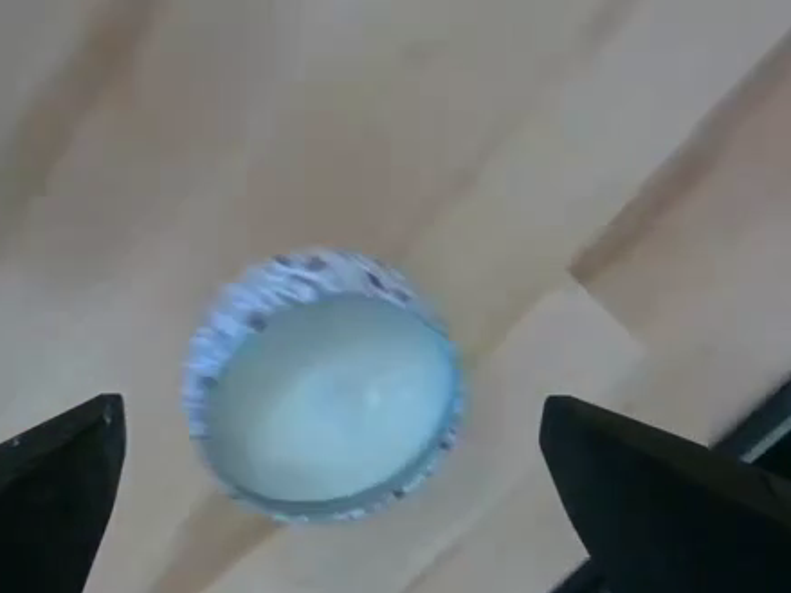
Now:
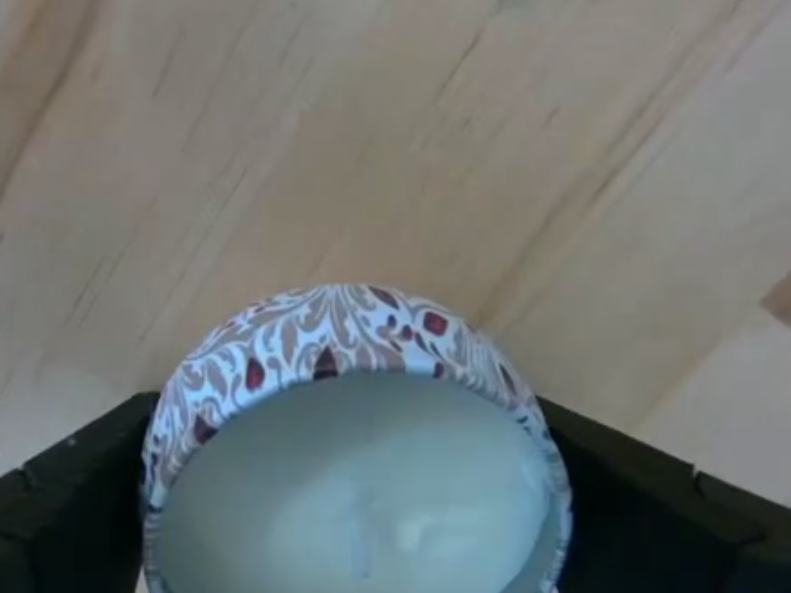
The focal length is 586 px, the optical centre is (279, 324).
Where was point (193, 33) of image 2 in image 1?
[200, 95]
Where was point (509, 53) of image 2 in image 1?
[356, 119]
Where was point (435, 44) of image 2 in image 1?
[320, 112]
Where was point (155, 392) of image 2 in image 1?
on the gripper
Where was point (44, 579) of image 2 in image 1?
on the gripper
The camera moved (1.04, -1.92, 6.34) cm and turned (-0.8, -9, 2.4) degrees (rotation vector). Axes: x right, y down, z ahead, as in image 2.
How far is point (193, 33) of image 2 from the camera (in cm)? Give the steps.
Same point in image 1: (200, 95)
Lens distortion: small
Without the rotation = (200, 95) rotated by (0.8, 9, -2.4) degrees = (283, 89)
Parallax in x = 283 − 193 = 90 px
Pixels from centre = 283 − 279 = 4 px
Depth = (focal length × move right − pixels from centre × move ahead) ÷ parallax = (586 × 1.04 − 4 × 6.34) ÷ 90 = (609.44 − 25.36) ÷ 90 = 584.08 ÷ 90 = 6.5 cm
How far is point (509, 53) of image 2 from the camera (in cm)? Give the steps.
Same point in image 1: (356, 119)
Lens distortion: small
Without the rotation = (356, 119) rotated by (0.8, 9, -2.4) degrees = (444, 98)
Parallax in x = 444 − 509 = -65 px
Pixels from centre = 444 − 279 = 165 px
Depth = (focal length × move right − pixels from centre × move ahead) ÷ parallax = (586 × 1.04 − 165 × 6.34) ÷ (-65) = (609.44 − 1046.1) ÷ (-65) = -436.66 ÷ (-65) = 6.7 cm
